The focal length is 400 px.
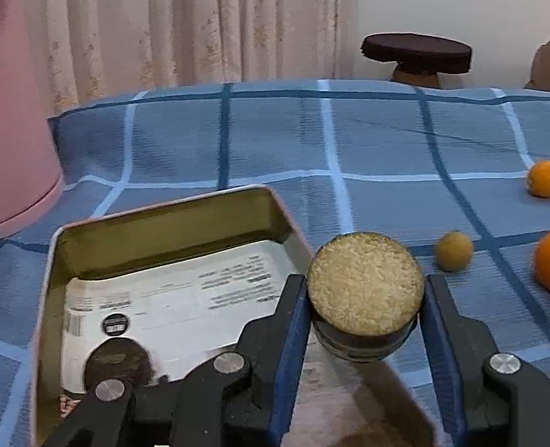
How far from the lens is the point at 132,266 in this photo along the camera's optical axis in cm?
27.2

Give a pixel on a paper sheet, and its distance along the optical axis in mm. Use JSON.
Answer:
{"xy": [174, 315], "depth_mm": 238}

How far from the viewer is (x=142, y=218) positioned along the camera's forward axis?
256 millimetres

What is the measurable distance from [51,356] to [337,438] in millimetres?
143

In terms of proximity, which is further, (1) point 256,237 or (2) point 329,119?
(2) point 329,119

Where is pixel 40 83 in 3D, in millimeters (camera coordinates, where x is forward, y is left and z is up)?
(889, 638, 335)

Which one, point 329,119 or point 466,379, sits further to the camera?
point 329,119

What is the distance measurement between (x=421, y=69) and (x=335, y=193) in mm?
1879

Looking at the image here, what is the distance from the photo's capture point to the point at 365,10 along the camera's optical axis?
91.23 inches

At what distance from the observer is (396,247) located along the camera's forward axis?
11.9 centimetres

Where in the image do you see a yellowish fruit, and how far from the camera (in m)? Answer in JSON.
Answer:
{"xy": [453, 251], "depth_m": 0.245}

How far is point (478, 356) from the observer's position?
78mm

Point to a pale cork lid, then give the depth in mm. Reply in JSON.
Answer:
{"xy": [366, 282], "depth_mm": 113}

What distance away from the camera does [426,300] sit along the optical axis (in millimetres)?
107

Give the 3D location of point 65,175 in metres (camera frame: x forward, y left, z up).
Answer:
(0.393, 0.230, 0.044)

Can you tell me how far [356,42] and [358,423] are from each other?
8.621 feet

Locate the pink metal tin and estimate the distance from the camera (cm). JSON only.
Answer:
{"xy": [60, 256], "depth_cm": 23.1}

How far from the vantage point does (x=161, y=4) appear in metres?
1.145

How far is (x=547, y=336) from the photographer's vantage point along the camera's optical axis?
194mm

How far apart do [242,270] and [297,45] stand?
76.54 inches

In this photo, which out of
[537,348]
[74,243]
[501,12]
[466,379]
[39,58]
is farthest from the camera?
[501,12]
